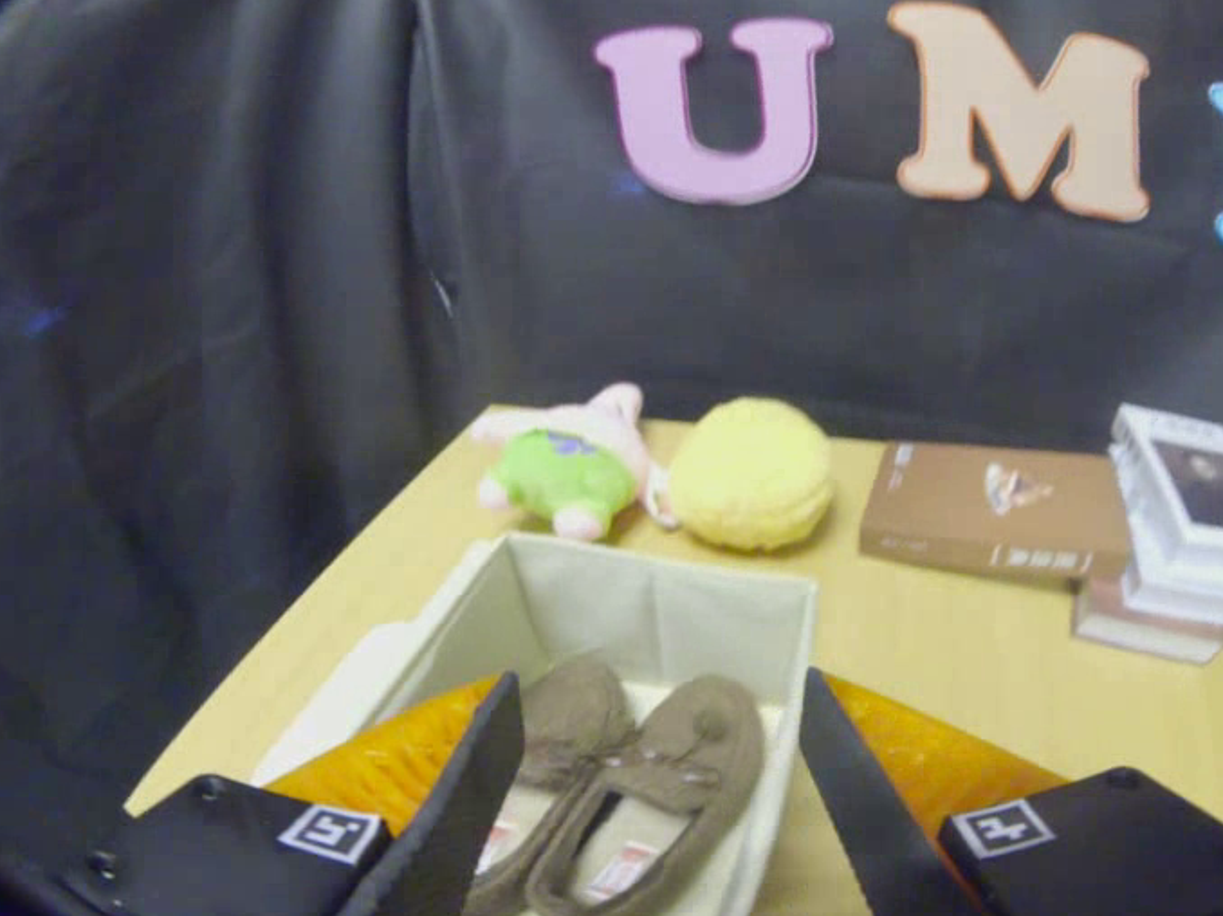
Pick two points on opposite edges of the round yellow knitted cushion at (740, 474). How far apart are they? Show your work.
Actual span: about 15.0 cm
Edges: (670, 474), (828, 474)
Span in pixels = 828 - 670 = 158 px
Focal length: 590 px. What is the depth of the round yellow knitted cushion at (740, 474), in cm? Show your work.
Distance = focal length * actual span / span in pixels = 590 * 15.0 / 158 = 56.0 cm
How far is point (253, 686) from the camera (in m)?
0.434
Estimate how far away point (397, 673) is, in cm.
26.5
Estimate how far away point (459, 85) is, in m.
0.688
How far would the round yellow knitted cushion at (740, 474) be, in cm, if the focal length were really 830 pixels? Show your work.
Distance = focal length * actual span / span in pixels = 830 * 15.0 / 158 = 78.8 cm
